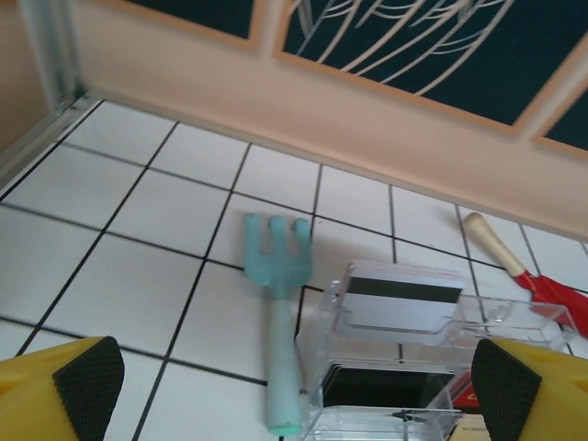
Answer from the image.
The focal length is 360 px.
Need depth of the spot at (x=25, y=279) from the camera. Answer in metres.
~0.294 m
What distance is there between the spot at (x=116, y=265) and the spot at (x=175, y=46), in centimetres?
~28.9 cm
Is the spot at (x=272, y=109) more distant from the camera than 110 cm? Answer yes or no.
no
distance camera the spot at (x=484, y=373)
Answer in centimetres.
~8.8 cm
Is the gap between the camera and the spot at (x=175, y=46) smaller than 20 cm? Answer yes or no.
no
